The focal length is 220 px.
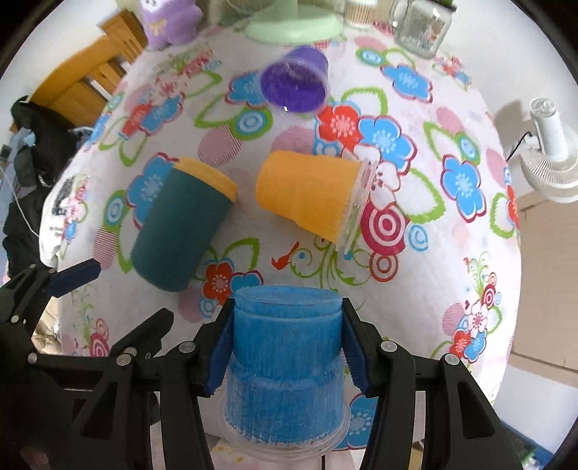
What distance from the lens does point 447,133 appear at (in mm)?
208

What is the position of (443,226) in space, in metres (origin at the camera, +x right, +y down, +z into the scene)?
(0.167, -0.022, 0.195)

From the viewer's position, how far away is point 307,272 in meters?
0.20

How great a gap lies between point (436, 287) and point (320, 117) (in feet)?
0.73

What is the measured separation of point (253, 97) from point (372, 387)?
29.6cm

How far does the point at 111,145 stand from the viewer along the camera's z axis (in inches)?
9.52

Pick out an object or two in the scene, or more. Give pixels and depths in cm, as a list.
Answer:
- blue cup [285,361]: 8.0 cm

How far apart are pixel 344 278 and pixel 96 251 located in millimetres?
314

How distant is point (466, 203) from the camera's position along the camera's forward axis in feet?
0.64

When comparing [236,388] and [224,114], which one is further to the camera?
[224,114]

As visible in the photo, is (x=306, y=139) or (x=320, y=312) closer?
(x=320, y=312)

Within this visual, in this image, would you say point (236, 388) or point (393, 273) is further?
point (393, 273)

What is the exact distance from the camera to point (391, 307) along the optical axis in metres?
0.19

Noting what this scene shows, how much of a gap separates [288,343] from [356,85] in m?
0.30

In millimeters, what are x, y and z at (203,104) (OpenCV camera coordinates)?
(-111, -189, 234)

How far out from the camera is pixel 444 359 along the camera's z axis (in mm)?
60

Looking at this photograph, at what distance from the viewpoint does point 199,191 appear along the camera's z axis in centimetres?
16.0

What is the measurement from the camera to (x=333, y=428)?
0.08 meters
